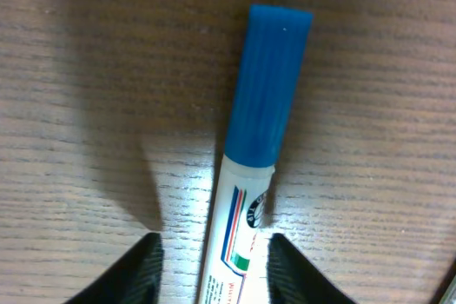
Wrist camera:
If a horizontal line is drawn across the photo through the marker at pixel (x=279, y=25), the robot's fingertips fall below it.
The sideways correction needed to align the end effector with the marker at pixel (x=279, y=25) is 0.016 m to the right.
